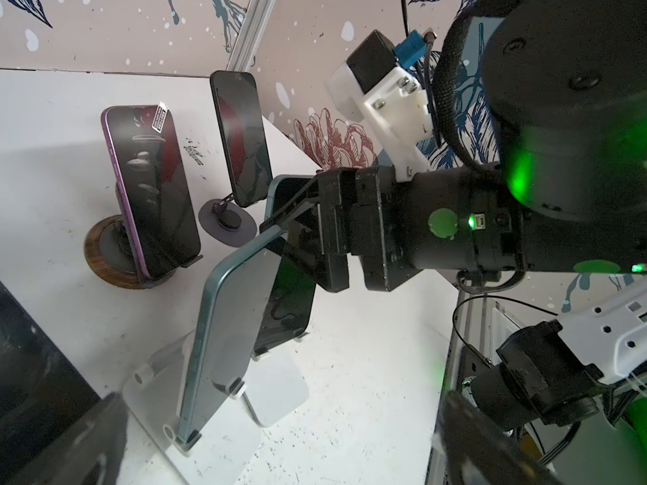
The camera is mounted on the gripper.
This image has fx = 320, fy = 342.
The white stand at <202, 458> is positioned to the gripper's left.
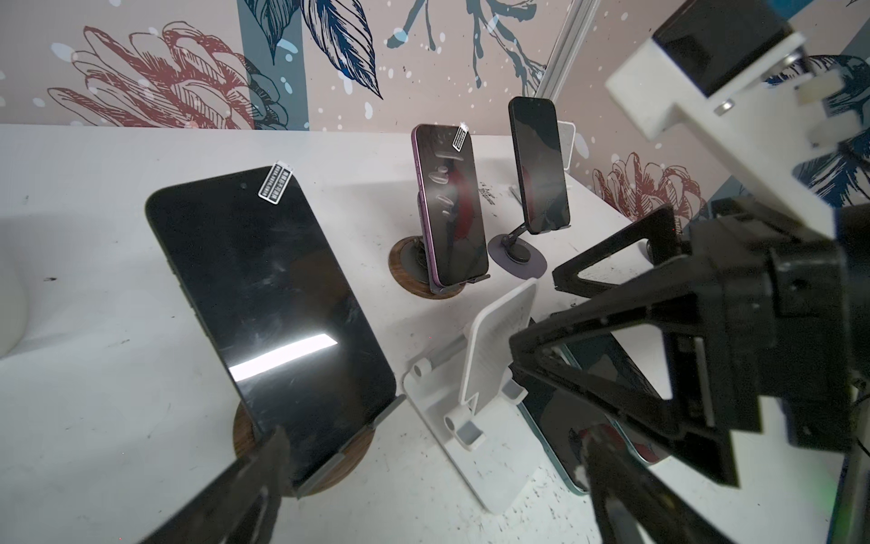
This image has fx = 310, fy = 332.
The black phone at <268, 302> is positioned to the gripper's left.
